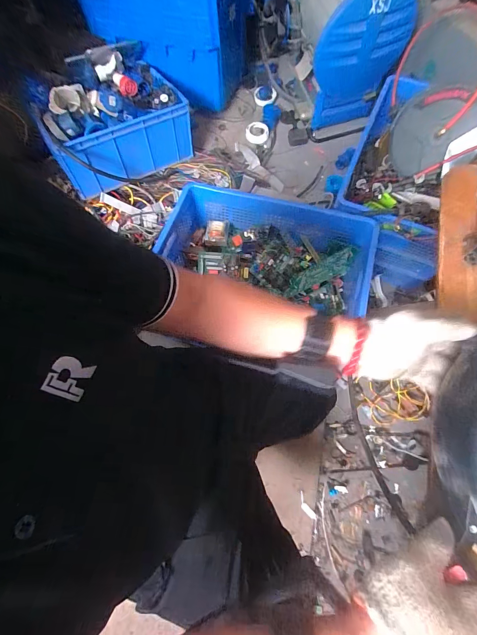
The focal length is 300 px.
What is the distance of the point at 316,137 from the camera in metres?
1.439

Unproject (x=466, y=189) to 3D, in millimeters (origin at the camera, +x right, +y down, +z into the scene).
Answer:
(365, -205, 480)

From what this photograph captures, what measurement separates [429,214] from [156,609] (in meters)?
1.197

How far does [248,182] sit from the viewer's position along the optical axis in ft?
4.409

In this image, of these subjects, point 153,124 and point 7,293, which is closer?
point 7,293

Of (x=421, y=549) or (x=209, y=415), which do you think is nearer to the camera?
(x=421, y=549)

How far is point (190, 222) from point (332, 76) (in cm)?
83.9

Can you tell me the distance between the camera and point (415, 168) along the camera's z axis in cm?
124.9

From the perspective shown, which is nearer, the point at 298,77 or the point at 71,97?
the point at 71,97

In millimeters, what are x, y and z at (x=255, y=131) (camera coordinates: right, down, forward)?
(77, -863, 1391)

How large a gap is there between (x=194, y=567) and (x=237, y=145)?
4.937 feet

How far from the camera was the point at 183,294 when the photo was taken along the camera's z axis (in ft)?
1.220

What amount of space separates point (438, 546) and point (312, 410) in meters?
0.354

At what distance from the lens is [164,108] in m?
1.082

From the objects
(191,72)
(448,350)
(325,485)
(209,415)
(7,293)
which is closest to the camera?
(7,293)

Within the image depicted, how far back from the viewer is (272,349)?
0.385m

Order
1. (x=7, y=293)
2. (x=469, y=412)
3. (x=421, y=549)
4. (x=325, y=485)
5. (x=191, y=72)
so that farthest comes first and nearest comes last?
(x=191, y=72), (x=325, y=485), (x=7, y=293), (x=469, y=412), (x=421, y=549)

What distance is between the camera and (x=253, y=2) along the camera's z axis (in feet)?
3.397

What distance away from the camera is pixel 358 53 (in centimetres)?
112.3

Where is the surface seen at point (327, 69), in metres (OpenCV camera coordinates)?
(0.348, -0.971, 1.173)

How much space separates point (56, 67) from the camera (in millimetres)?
1343

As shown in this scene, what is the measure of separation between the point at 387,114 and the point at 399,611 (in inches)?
57.62

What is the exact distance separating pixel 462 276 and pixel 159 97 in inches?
46.10
